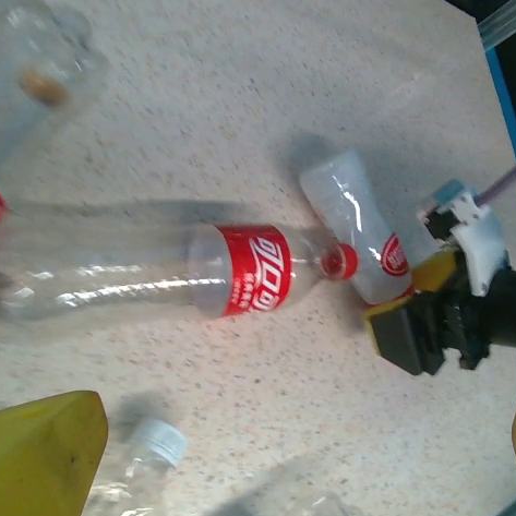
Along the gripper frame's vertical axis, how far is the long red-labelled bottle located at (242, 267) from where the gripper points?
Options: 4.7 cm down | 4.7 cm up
4.7 cm down
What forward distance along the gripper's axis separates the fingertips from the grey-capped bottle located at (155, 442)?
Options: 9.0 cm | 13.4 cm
9.0 cm
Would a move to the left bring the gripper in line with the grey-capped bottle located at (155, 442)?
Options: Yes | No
Yes
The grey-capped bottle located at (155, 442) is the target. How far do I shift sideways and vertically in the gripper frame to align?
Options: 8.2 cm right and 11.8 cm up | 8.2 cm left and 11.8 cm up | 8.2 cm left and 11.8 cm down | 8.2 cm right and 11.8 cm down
8.2 cm left and 11.8 cm down
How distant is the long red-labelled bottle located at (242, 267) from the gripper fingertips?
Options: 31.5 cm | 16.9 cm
16.9 cm
